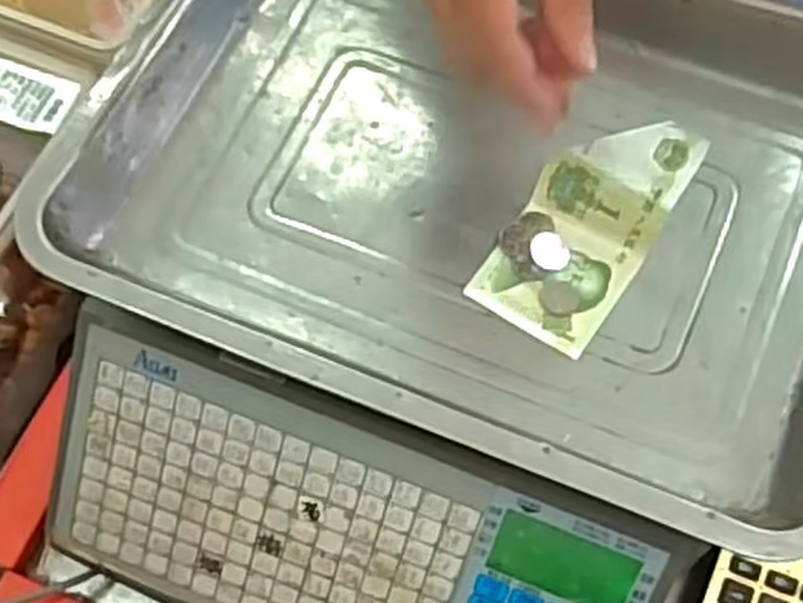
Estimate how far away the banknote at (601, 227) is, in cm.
42.8
